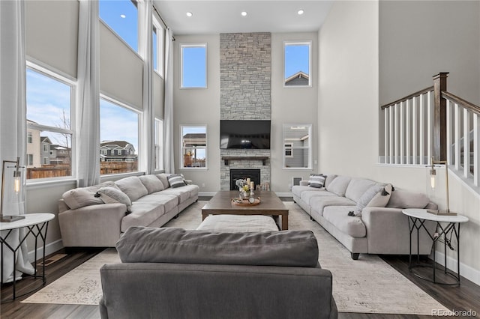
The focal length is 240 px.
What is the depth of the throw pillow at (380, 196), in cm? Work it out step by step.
Edges: (391, 184), (372, 207)
True size ≈ 36.5 cm
Apparent size = √((391 - 372)² + (207 - 184)²) = 30 px
Depth = focal length × true size / apparent size = 240 × 36.5 / 30 = 292.0 cm
